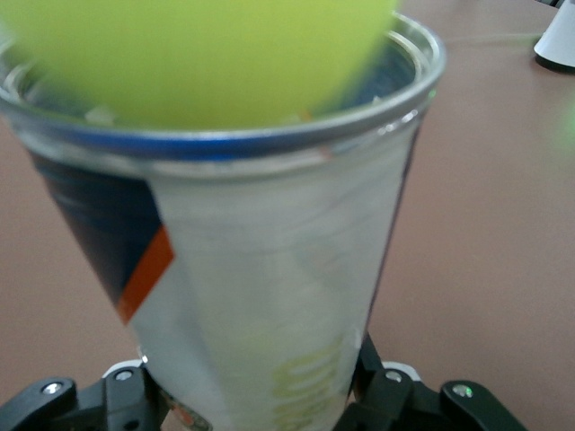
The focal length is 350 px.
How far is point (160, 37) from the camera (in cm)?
9.8
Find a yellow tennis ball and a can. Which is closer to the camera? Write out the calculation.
Yellow tennis ball: at (168, 63), depth ≈ 10.1 cm
Can: at (234, 244), depth ≈ 7.4 cm
Compare the depths: 7.4 < 10.1
Closer to the camera: can
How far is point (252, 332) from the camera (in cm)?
8.9
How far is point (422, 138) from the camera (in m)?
0.426
